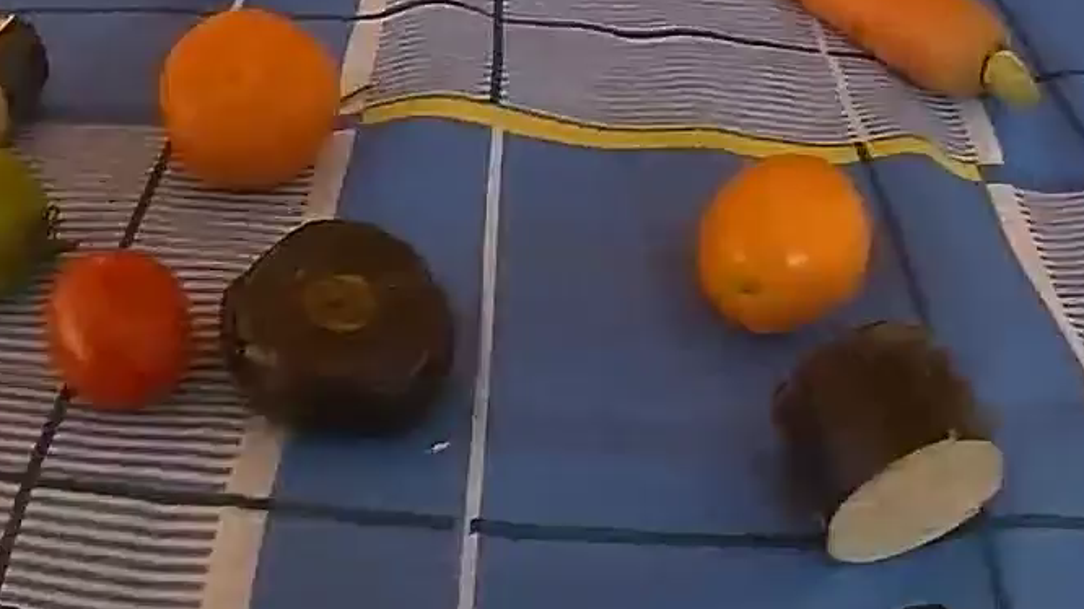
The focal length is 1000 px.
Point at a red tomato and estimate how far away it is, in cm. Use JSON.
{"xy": [118, 319], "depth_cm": 17.1}
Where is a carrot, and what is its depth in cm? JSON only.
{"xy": [922, 26], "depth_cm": 24.9}
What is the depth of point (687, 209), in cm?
22.2
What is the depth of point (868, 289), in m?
0.21
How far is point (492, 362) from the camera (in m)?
0.19
